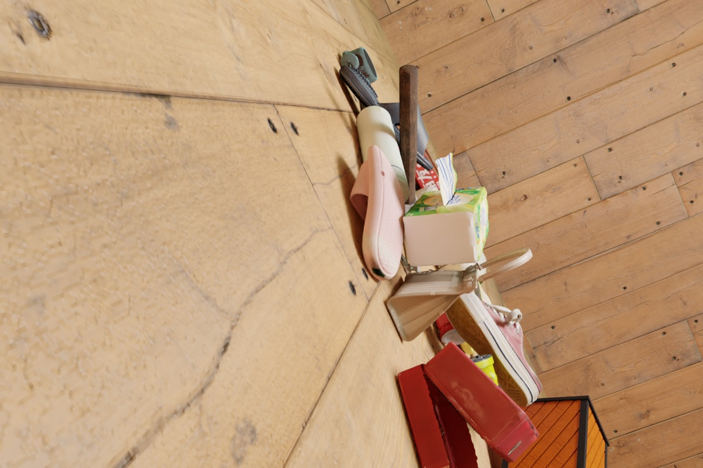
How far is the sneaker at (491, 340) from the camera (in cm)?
96.7
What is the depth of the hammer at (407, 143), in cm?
102.6
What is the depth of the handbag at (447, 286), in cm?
84.1
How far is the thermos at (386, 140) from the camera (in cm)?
102.7
